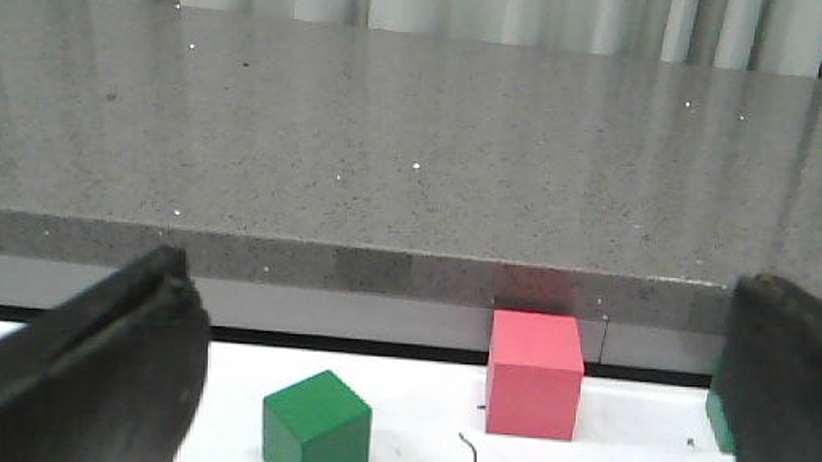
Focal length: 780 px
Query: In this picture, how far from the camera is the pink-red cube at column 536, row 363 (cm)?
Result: 51.5 cm.
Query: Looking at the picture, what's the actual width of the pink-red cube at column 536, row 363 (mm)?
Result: 61 mm.
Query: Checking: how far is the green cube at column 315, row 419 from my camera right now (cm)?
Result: 46.4 cm.
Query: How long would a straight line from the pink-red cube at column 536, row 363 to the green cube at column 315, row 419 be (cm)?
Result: 14.4 cm.
